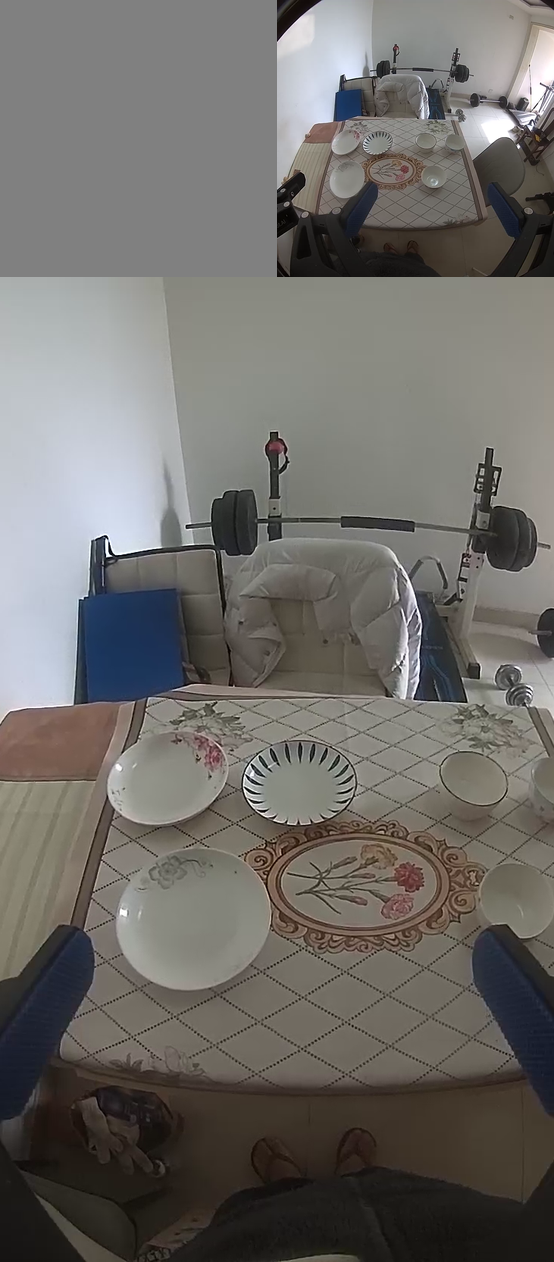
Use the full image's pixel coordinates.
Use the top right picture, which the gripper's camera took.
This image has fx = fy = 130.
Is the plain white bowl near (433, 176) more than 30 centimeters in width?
No

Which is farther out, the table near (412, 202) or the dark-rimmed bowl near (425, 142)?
The dark-rimmed bowl

